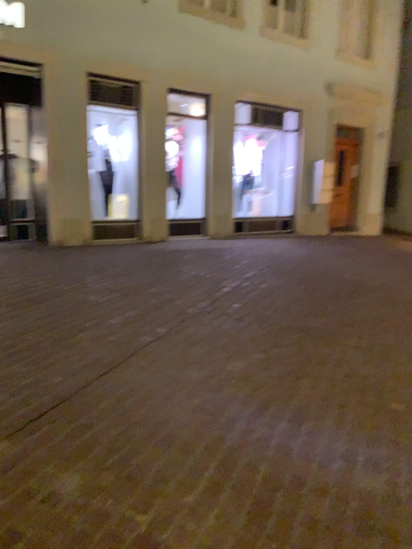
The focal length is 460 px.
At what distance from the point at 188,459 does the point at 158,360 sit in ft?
3.49

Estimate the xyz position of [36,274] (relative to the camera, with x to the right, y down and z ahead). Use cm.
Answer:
(-175, 6, 474)

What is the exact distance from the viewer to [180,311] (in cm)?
423

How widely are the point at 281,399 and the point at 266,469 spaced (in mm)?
739

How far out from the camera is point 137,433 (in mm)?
2355

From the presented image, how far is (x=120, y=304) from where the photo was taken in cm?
420

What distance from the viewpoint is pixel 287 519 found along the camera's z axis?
190 centimetres

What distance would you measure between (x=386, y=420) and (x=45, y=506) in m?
1.95

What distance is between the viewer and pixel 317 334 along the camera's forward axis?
4.07 m

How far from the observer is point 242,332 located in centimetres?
392

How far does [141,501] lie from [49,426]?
2.30 ft

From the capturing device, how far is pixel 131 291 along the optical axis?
459 centimetres

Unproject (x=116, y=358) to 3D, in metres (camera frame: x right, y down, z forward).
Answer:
(-0.61, 0.62, 3.14)

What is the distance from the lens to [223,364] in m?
3.25

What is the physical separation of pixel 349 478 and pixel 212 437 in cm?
70

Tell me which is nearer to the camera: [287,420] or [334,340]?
[287,420]

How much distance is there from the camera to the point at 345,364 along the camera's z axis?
347 centimetres

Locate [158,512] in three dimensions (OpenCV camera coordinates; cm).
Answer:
(-19, 98, 183)

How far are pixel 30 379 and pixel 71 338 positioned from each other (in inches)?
25.6
